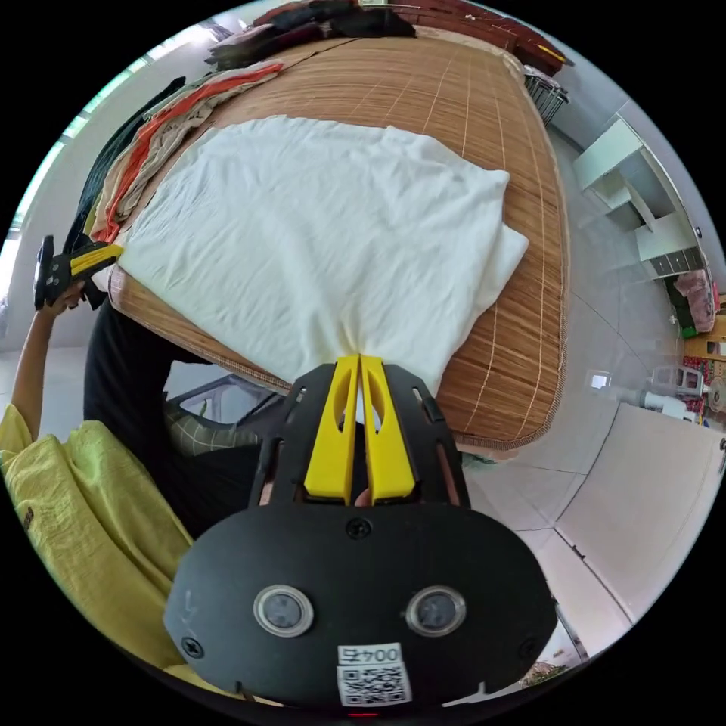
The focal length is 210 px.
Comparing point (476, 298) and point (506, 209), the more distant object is point (506, 209).
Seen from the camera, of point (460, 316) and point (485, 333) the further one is point (485, 333).
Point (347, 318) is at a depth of 7 in.
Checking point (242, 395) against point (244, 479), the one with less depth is point (244, 479).
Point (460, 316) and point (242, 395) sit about 37 in from each other.
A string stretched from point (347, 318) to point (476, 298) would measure 5 in.
